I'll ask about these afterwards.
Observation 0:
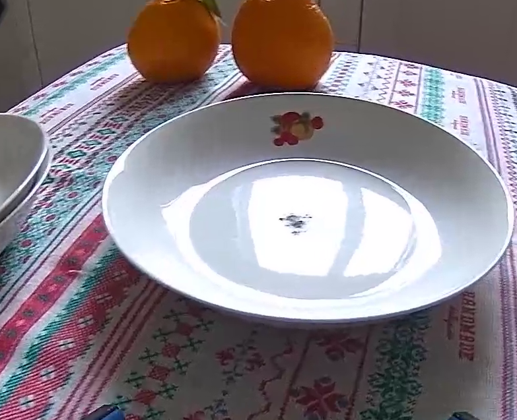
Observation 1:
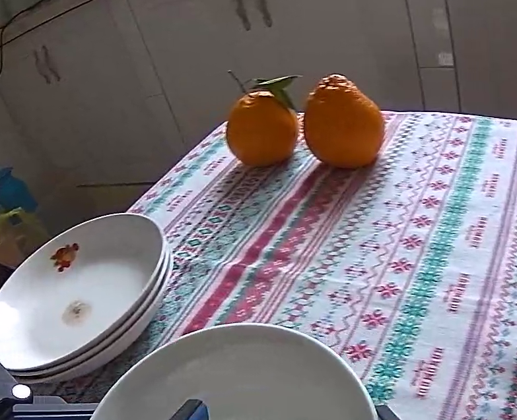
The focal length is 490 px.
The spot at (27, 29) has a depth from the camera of 149.8 cm.
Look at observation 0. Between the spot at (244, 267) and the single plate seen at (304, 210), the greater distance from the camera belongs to the single plate seen at (304, 210).
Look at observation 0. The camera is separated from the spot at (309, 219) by 23.9 cm.
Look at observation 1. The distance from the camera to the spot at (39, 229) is 136.5 cm.
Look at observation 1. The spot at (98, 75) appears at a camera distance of 151.0 cm.
